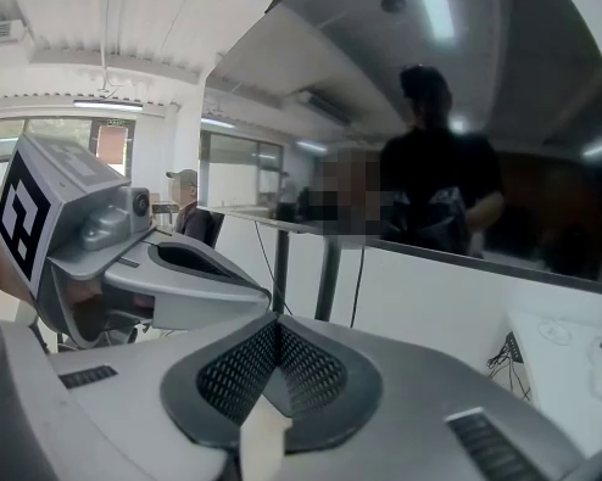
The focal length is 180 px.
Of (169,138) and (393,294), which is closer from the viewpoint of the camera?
(393,294)

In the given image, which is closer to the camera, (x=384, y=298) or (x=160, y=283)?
(x=160, y=283)

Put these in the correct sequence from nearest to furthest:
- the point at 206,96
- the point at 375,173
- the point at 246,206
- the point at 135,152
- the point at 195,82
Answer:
1. the point at 375,173
2. the point at 246,206
3. the point at 206,96
4. the point at 195,82
5. the point at 135,152

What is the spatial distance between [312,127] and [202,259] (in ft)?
1.081

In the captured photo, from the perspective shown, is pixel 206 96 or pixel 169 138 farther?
pixel 169 138

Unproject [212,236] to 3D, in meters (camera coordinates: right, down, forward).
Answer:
(-0.667, -0.020, 1.301)

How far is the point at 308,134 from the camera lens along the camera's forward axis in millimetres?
342

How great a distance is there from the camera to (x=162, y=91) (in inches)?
84.55

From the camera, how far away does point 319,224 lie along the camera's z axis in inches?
14.03

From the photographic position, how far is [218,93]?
1.929 ft

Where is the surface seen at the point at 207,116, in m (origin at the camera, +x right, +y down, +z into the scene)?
(-0.427, -0.578, 0.680)

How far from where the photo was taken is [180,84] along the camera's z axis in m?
1.971

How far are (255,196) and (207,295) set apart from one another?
0.431 m

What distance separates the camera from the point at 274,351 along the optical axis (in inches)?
3.94

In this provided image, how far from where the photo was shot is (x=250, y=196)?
507mm

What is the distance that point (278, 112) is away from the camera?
15.28 inches

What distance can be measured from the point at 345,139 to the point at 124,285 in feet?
1.134

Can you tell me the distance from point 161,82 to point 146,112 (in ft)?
3.226

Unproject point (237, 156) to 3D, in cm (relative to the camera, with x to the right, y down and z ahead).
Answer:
(-20.5, -27.2, 53.5)

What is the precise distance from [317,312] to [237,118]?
0.688 meters

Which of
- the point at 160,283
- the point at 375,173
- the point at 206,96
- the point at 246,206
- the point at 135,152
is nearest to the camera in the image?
the point at 160,283

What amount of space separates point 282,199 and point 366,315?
0.731 meters

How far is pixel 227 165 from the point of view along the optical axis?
585mm
